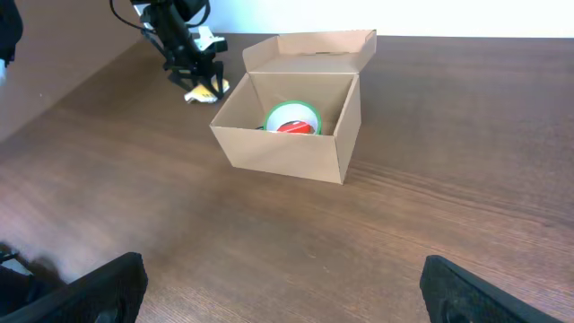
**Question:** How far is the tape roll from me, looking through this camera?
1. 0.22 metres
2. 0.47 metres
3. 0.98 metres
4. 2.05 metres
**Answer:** 2.

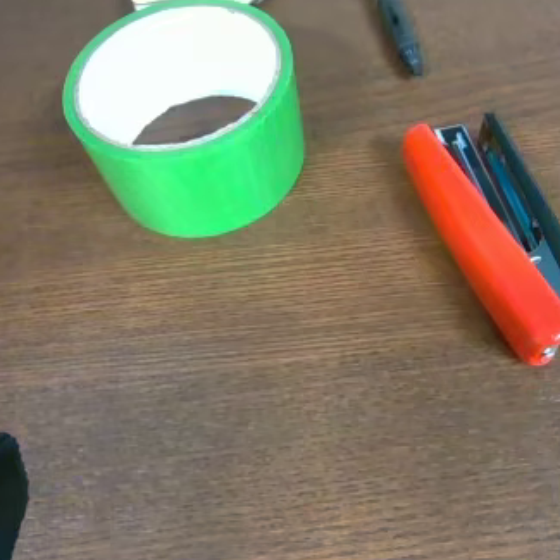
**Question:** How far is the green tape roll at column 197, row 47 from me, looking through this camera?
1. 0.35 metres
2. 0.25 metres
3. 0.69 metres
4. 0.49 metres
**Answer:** 2.

